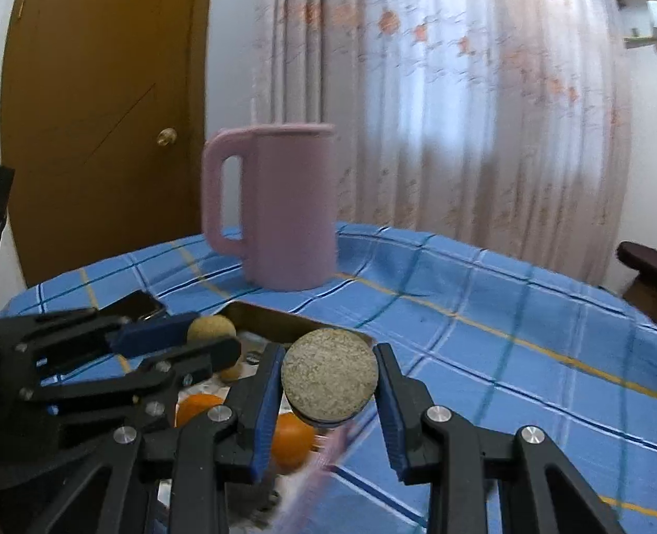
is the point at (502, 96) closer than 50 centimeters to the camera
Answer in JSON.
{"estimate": false}

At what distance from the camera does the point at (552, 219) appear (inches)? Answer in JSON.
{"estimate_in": 55.0}

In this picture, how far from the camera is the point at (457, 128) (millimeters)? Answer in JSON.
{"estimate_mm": 1072}

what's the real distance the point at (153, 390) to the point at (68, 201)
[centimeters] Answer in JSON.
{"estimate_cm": 107.1}

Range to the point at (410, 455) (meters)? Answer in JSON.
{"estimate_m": 0.065}

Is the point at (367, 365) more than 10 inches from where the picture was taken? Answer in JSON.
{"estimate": false}

